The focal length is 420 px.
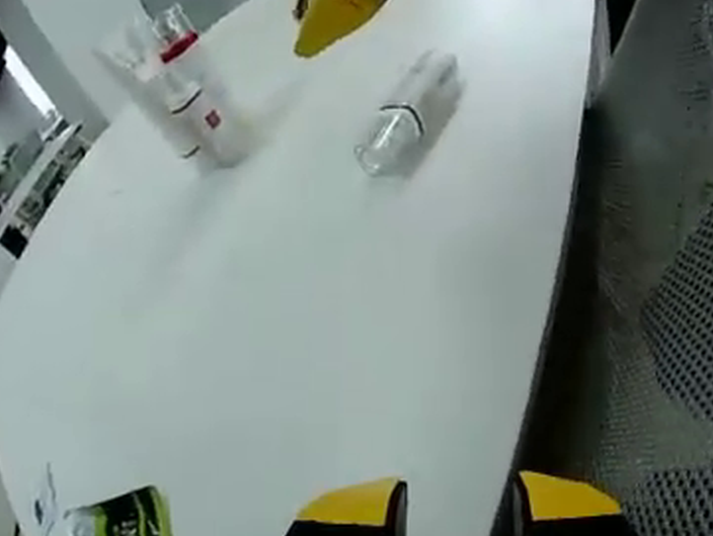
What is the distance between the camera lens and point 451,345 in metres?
0.183

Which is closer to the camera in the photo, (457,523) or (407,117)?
(457,523)

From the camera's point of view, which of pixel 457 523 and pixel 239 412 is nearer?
pixel 457 523

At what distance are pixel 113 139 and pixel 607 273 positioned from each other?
3.268 ft

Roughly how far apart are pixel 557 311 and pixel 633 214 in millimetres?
63

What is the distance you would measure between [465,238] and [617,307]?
0.284 feet

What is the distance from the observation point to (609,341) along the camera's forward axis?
15.3 cm

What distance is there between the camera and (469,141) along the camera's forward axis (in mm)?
258

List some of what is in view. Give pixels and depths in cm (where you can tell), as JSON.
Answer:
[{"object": "white tube", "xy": [135, 70], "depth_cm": 30.5}, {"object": "red-collared pump bottle", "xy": [188, 95], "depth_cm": 32.9}, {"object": "clear bottle", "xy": [401, 111]}]

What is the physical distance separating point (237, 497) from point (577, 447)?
0.167 m

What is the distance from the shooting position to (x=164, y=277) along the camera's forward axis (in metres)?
0.333

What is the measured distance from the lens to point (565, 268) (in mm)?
186

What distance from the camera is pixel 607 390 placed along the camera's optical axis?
14.2 centimetres

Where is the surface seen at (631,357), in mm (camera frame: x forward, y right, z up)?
(140, 110, -36)

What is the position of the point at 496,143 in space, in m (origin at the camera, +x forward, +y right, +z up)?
(0.245, 0.086, 0.080)

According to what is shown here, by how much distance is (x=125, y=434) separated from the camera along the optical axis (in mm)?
257

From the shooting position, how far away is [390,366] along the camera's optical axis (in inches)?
7.53

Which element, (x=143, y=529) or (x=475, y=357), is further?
(x=143, y=529)
